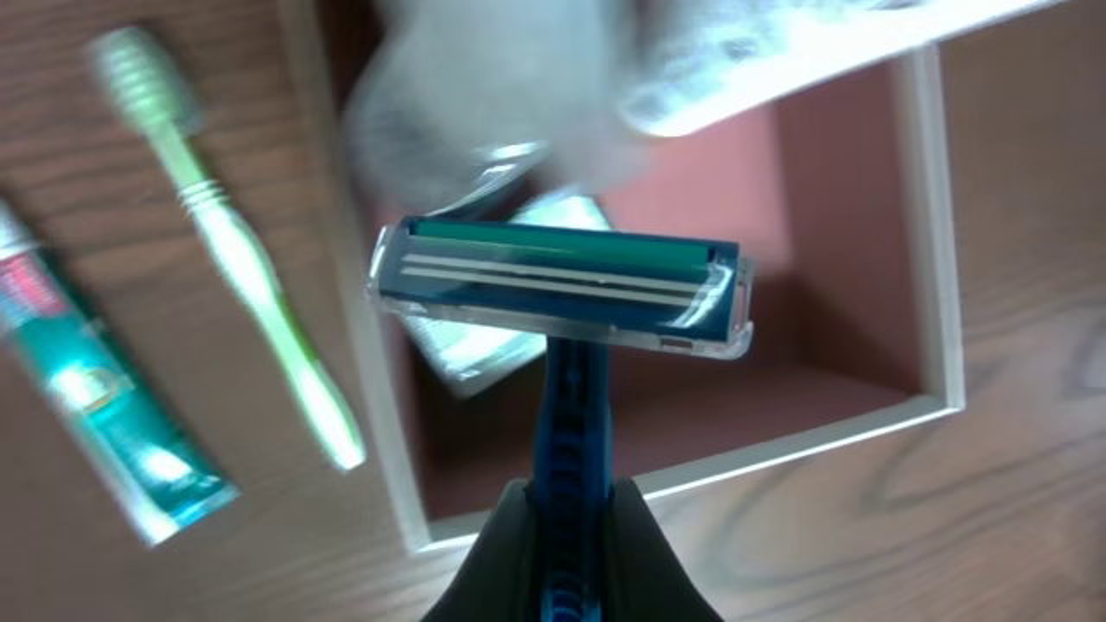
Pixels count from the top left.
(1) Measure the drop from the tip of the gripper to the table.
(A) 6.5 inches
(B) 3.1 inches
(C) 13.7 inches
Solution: A
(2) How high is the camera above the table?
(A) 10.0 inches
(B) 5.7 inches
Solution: A
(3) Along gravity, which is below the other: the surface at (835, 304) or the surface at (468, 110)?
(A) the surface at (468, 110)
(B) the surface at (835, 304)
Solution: B
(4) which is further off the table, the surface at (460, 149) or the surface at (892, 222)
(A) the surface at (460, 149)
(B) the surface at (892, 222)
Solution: A
